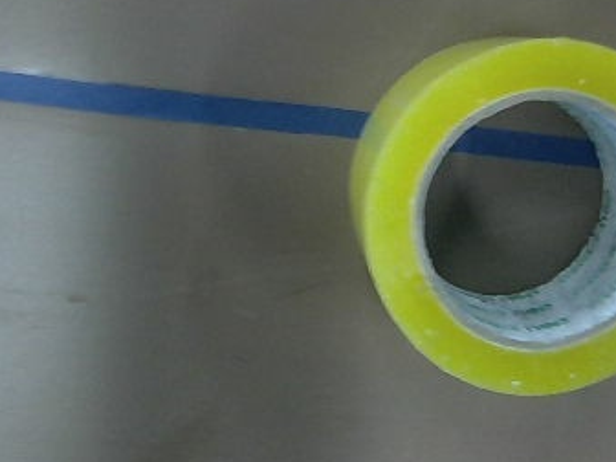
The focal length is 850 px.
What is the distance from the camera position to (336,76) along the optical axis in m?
0.27

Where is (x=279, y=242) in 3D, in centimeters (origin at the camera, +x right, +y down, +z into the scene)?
(-1.0, 0.4, 28.8)

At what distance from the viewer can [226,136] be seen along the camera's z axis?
0.910 ft

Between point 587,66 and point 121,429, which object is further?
point 121,429

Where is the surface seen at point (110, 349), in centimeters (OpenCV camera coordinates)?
(-6.8, 4.1, 29.4)

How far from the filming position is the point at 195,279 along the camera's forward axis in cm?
28.9

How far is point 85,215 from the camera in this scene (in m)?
0.28

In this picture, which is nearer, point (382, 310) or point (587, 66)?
point (587, 66)

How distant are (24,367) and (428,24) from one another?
17.9 cm

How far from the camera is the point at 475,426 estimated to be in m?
0.30

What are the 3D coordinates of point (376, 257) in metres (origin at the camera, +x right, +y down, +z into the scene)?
(0.019, 0.007, 0.230)

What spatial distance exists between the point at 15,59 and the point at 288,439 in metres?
0.16

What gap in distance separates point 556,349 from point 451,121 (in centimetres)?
7.5

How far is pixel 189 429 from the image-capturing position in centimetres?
30.2

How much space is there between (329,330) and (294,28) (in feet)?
0.34

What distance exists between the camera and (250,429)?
30.3 cm

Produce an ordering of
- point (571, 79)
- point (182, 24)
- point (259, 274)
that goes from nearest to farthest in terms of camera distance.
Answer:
point (571, 79) → point (182, 24) → point (259, 274)

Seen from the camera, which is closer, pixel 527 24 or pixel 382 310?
pixel 527 24

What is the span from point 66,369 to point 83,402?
0.52 inches

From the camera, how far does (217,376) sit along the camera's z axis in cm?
29.8

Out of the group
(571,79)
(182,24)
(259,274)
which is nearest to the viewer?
(571,79)

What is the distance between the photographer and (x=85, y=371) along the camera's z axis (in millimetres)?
295

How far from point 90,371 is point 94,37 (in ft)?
0.37
